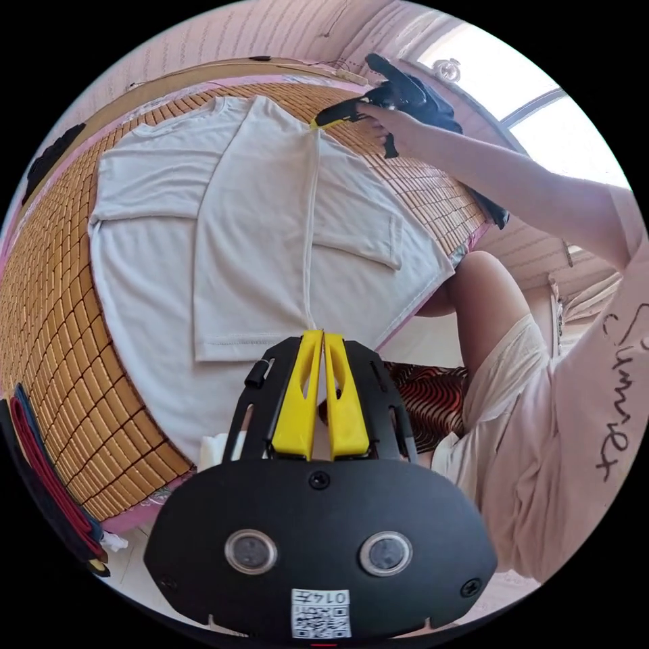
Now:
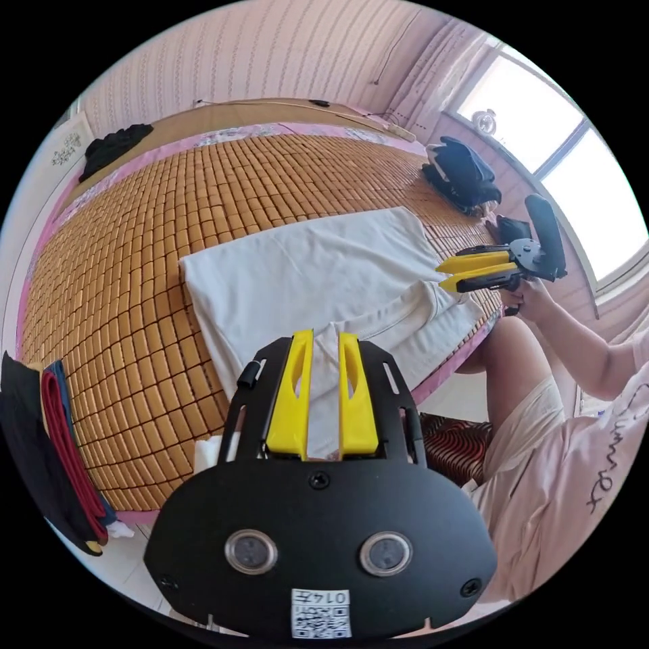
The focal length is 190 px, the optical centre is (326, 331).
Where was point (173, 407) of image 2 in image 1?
[101, 399]
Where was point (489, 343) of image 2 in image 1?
[456, 281]
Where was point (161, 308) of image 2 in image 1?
[78, 297]
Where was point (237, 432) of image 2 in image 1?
on the gripper
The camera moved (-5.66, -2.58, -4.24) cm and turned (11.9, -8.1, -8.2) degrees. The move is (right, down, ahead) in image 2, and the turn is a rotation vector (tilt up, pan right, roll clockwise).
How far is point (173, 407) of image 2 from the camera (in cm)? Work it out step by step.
Match in image 1: (101, 399)
Lens distortion: too large to triangulate
Estimated depth ≈ 16.3 cm
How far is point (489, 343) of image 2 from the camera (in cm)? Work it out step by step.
Match in image 1: (456, 281)
Lens distortion: too large to triangulate
Estimated depth ≈ 37.8 cm
